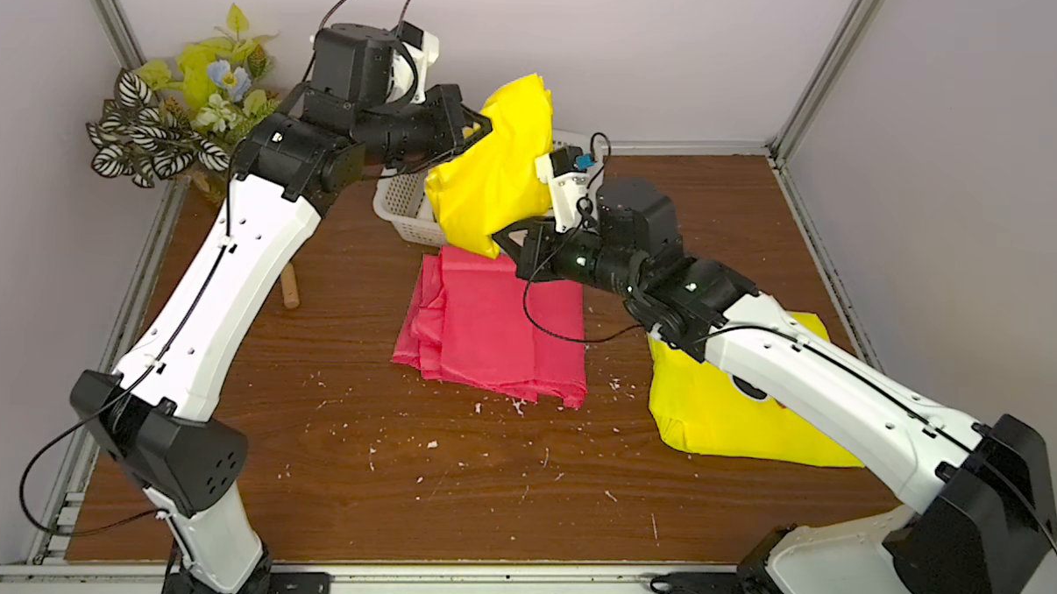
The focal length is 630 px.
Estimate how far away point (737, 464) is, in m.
0.842
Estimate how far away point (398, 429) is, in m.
0.889
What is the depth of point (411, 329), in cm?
95.7
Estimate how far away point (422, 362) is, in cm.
93.3
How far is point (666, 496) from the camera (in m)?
0.826
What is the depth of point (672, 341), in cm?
55.9
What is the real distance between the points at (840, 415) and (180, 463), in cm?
47.2
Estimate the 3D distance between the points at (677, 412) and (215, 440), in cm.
63.3
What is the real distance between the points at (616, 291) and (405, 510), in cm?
42.9
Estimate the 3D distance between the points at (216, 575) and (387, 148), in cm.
44.0
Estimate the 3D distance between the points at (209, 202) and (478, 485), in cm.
66.9
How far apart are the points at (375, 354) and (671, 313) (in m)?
0.523
